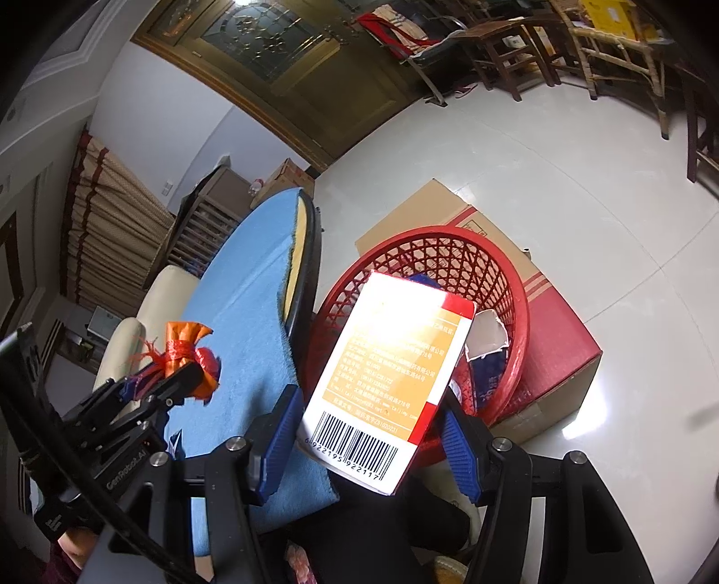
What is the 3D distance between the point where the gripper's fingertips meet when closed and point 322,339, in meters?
0.208

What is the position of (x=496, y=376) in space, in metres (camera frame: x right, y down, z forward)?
(0.124, 0.056, 0.234)

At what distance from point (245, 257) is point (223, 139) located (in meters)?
2.332

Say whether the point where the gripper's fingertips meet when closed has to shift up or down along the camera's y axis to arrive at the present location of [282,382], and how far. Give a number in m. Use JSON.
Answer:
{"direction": "down", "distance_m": 0.027}

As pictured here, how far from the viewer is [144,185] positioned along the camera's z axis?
2.012 m

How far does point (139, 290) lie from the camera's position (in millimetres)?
2948

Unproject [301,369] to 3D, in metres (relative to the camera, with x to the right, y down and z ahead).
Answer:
(-0.065, 0.055, 0.280)

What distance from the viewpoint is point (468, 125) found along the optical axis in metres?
1.265

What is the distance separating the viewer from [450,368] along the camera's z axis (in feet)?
0.308

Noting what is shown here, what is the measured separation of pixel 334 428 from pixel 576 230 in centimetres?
94.1

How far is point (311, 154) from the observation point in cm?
225.5

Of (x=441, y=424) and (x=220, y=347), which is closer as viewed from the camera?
(x=441, y=424)

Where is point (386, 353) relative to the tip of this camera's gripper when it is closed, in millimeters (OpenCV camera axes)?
(7, -23, -28)

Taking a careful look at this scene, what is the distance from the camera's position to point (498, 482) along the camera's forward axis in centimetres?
6.1

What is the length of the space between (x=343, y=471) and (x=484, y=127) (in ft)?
5.518

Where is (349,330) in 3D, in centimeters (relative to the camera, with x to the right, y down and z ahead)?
(-0.6, 0.6, 10.9)

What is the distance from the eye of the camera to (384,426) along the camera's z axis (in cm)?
9.4

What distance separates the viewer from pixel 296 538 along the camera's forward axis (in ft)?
0.736

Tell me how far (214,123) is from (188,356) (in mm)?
2709

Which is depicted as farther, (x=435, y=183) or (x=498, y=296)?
(x=435, y=183)

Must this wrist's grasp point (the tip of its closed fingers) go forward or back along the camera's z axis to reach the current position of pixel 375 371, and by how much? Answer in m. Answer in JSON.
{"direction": "back", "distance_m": 0.028}

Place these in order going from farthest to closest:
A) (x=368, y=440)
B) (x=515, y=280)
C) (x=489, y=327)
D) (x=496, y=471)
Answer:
(x=489, y=327)
(x=515, y=280)
(x=368, y=440)
(x=496, y=471)

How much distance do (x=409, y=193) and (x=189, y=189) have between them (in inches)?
92.54

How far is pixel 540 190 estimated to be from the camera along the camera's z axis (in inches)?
31.65

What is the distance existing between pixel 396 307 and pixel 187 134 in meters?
2.935

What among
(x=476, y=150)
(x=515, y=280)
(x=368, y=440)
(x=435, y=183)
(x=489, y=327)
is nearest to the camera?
(x=368, y=440)

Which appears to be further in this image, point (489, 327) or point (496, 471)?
point (489, 327)
